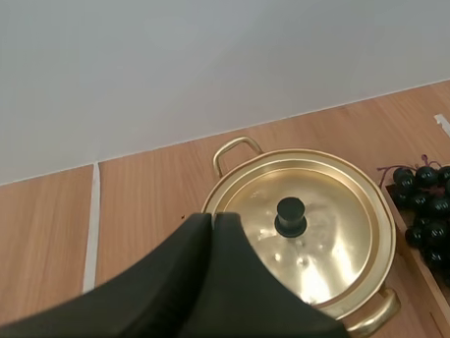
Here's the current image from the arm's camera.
width across the black knob (centimeters) = 2
depth to the black knob (centimeters) = 31
the black knob length estimate (centimeters) = 3
direct distance the pot @ (317, 219)–the black knob @ (291, 223) (centimeters) = 3
the pot depth estimate (centimeters) = 33
